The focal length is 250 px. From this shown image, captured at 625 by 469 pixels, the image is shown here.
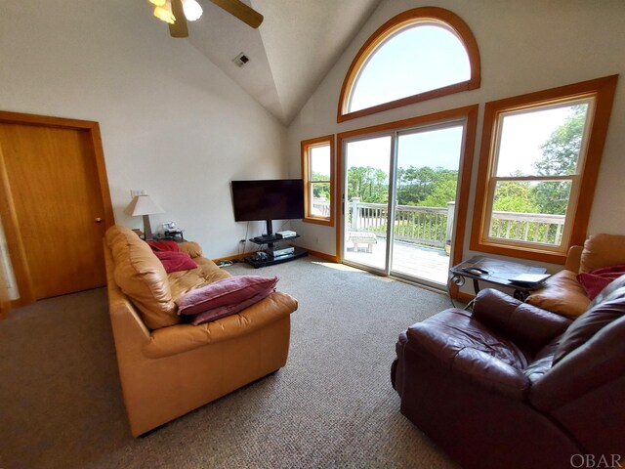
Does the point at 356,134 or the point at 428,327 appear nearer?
the point at 428,327

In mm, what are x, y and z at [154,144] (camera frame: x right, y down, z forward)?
(-2167, -1241, 3387)

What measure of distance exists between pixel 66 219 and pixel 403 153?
4305mm

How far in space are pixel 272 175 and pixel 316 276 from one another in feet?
7.16

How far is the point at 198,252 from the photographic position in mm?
3152

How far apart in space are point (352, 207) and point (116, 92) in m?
4.03

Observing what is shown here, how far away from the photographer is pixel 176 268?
2.60 meters

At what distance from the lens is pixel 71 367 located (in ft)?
6.03

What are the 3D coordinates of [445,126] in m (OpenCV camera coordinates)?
(1.50, -1.21, 2.77)

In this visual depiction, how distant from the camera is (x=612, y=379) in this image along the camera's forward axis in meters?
0.72

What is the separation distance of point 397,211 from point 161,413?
4.53 metres

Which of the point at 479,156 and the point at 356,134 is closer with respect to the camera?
the point at 479,156

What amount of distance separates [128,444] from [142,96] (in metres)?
3.71

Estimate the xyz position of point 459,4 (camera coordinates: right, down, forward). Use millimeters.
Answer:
(1463, -2289, 2453)

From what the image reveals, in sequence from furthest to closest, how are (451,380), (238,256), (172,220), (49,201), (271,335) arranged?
(238,256)
(172,220)
(49,201)
(271,335)
(451,380)

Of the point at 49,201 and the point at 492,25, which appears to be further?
the point at 49,201

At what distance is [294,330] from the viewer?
2.28 metres

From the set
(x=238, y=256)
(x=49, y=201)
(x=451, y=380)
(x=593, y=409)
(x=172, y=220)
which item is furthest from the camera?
(x=238, y=256)

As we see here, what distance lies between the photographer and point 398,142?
10.5 feet

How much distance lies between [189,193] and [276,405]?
3.28 m

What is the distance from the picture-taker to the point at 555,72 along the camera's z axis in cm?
205

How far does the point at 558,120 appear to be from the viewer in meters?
2.18

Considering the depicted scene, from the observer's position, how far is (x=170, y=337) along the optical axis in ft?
4.08
